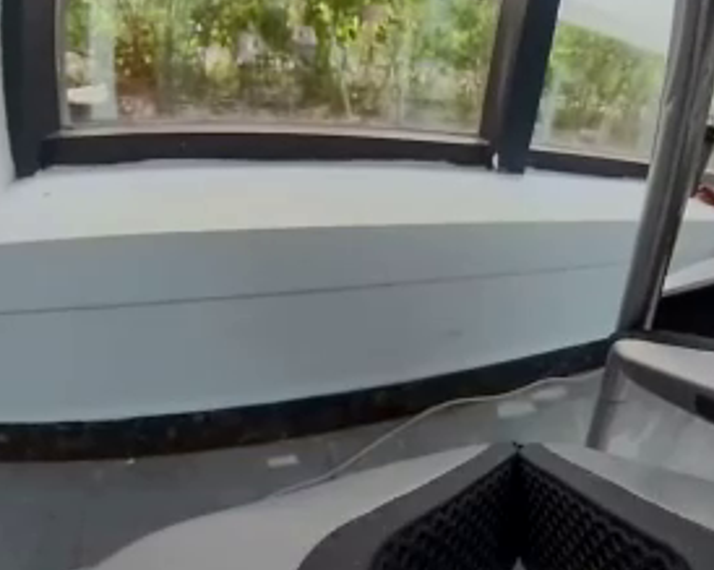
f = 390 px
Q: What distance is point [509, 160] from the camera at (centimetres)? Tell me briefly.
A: 74.4 centimeters or so.
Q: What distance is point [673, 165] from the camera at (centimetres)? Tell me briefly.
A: 10.8 centimeters or so.
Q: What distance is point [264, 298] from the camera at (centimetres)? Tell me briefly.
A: 54.0 centimeters or so.
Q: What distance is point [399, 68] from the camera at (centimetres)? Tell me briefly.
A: 74.1 centimeters or so.
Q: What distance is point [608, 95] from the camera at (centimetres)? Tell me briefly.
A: 78.8 centimeters or so.
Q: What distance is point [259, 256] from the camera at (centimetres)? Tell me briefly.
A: 50.8 centimeters or so.
